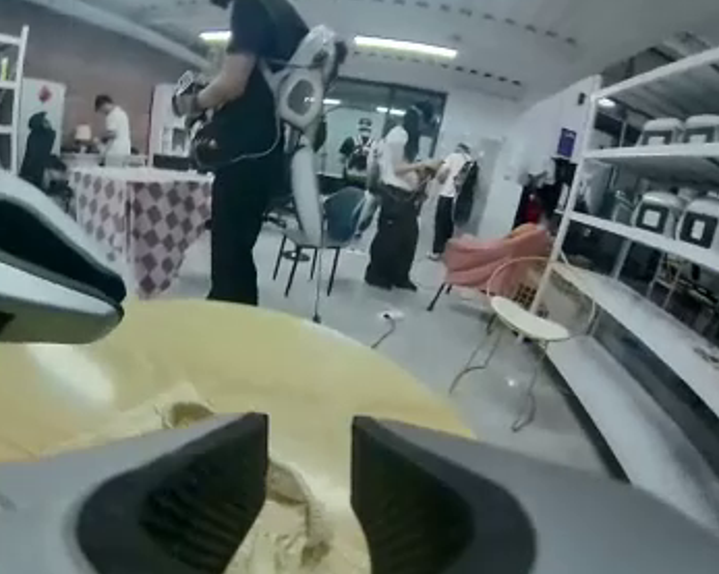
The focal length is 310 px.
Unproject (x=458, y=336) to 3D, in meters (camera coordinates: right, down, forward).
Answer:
(0.745, 0.373, 2.329)

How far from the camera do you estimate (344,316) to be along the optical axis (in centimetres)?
227.6

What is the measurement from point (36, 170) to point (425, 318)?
365.0 centimetres

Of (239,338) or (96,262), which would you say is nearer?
(96,262)

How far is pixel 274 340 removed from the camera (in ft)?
1.440

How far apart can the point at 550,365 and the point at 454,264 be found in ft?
3.469

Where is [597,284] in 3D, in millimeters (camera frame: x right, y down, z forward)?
(1574, 10, 1864)

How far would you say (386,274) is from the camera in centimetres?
289.3

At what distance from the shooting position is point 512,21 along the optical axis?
8.572 feet

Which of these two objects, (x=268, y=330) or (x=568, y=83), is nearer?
(x=268, y=330)

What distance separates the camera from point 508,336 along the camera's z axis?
2469 millimetres

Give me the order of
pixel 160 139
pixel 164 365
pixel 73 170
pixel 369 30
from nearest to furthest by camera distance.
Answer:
pixel 164 365 → pixel 73 170 → pixel 369 30 → pixel 160 139

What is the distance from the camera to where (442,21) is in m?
2.969

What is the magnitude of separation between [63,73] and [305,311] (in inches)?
172.07

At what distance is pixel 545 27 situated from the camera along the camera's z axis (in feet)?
8.274

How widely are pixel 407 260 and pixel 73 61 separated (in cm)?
486.8

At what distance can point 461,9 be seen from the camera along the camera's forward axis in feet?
8.604

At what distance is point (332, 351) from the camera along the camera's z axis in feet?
1.473

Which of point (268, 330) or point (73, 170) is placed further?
point (73, 170)

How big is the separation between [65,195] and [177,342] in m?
3.530

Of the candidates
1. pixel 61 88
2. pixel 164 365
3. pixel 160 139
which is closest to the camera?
pixel 164 365

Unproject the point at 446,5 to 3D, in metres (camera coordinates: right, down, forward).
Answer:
(1.057, -2.967, 2.604)

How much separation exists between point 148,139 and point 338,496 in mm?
5866
